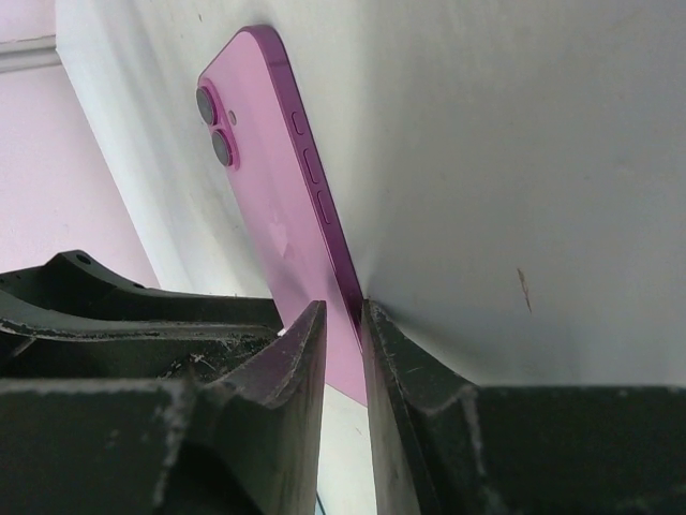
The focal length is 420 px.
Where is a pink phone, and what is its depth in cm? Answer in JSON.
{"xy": [251, 107], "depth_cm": 15.4}
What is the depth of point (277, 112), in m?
0.142
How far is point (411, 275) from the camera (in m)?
0.136
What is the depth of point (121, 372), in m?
0.156
